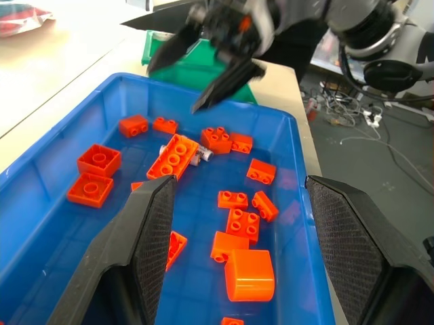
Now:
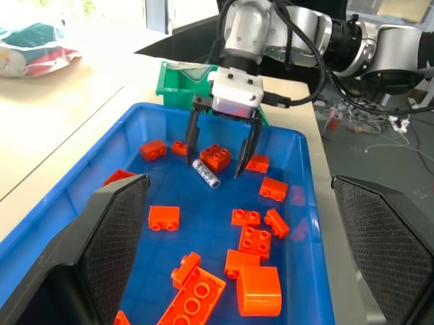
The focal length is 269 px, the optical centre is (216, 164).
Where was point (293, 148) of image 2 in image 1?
[282, 130]
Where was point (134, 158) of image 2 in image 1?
[112, 132]
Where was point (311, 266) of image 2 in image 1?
[305, 249]
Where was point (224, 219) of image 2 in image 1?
[208, 199]
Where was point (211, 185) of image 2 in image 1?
[195, 164]
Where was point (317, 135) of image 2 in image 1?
[304, 118]
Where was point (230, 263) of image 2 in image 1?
[218, 245]
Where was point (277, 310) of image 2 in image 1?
[270, 295]
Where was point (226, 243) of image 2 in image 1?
[211, 225]
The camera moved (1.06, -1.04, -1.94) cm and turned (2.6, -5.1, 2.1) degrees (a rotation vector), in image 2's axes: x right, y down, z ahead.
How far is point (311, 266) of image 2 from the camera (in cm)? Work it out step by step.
Same point in image 1: (305, 249)
Lens distortion: small
Corrected for the turn = (305, 249) rotated by (-2.6, 5.1, -2.1) degrees = (338, 262)
Parallax in x = 338 - 311 = 27 px
Pixels from centre = 338 - 216 = 122 px
Depth = (focal length * move right - pixels from centre * move ahead) / parallax = (269 * 1.06 - 122 * (-1.94)) / 27 = (285.14 - (-236.68)) / 27 = 521.82 / 27 = 19.3 cm
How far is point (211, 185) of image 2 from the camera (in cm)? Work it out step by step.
Same point in image 1: (195, 164)
Lens distortion: small
Corrected for the turn = (195, 164) rotated by (-2.6, 5.1, -2.1) degrees = (219, 177)
Parallax in x = 219 - 211 = 8 px, too small to triangulate
Depth by eye ≈ 31.9 cm
